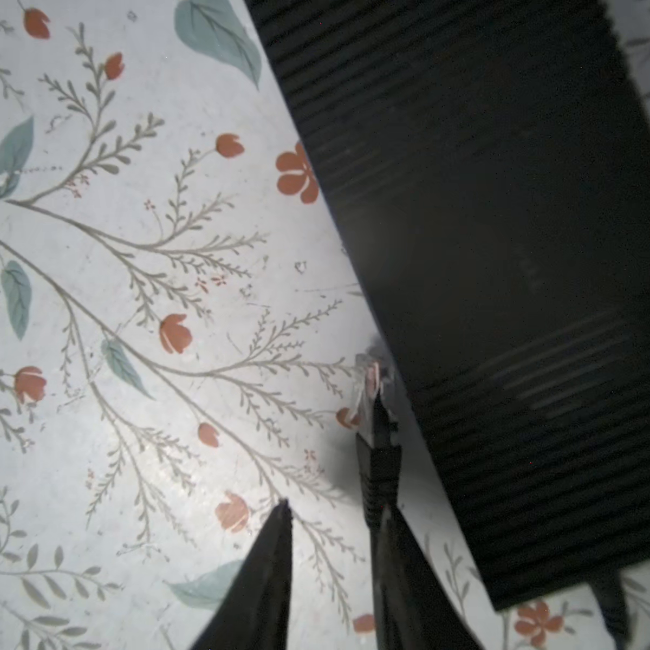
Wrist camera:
Of the two upright gridlines in a rule-of-thirds overlay, which one, left or right, is closer to the switch at [538, 283]? Answer: Right.
To get farther from the switch at [538, 283], which way should the gripper slide sideways in the camera's view, left or right? Answer: Left.
